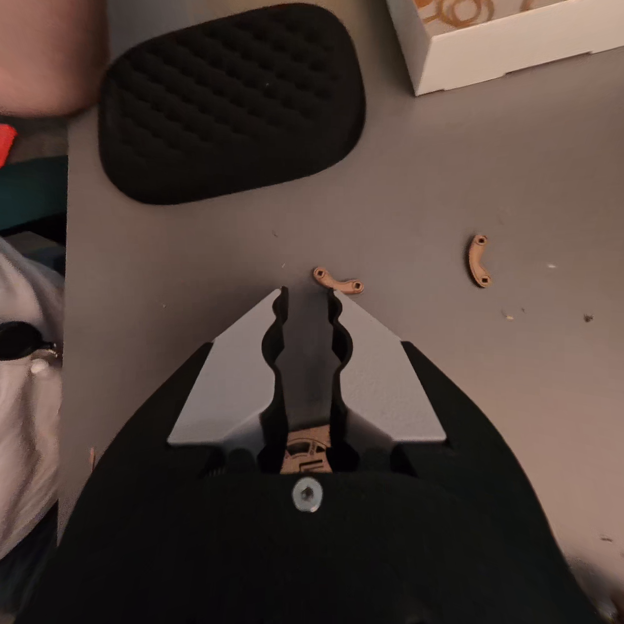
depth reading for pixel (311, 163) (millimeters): 167
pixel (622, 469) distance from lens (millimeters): 127
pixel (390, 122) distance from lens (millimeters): 175
